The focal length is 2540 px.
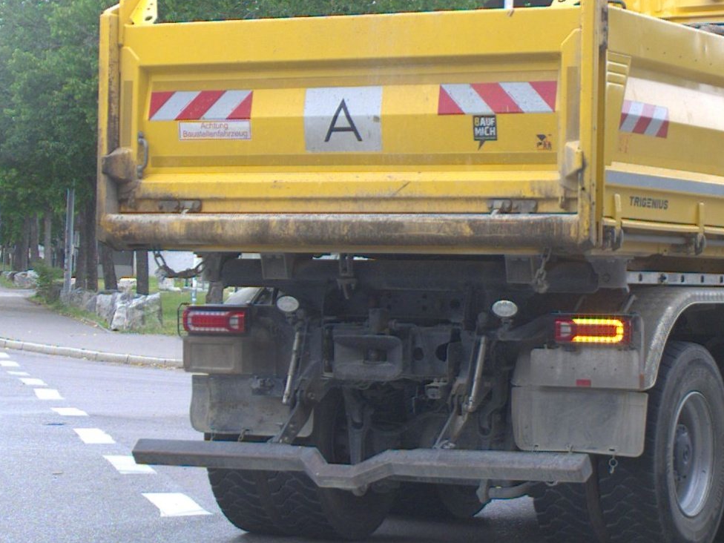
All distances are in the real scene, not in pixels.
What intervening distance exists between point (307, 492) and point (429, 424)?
686mm

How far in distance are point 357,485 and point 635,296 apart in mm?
1508

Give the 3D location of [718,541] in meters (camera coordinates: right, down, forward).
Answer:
(1.69, 1.27, 12.12)

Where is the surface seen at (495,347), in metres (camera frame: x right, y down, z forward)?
(0.61, 0.34, 11.60)

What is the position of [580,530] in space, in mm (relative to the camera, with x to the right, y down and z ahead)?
(1004, 1184, 11733)

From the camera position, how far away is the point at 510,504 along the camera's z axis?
12.0 meters

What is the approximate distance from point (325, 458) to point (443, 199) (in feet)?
6.15

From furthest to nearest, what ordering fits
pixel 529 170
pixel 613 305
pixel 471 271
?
1. pixel 471 271
2. pixel 613 305
3. pixel 529 170

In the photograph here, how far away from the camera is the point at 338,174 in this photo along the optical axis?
37.7 ft

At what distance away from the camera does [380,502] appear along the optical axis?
507 inches

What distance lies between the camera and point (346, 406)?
12.7 metres

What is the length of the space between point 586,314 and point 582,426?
595 millimetres

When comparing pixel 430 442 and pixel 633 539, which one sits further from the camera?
pixel 430 442

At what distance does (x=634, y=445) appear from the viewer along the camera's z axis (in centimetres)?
1149

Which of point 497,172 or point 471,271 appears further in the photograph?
point 471,271

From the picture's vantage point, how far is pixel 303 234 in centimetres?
1138

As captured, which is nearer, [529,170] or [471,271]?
[529,170]

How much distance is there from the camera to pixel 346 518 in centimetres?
1269

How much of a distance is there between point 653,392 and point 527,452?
2.31ft

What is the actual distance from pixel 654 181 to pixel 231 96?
1.99 metres

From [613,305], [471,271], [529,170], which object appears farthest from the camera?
[471,271]

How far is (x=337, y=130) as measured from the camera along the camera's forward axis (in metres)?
11.5

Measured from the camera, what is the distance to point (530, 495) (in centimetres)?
1208
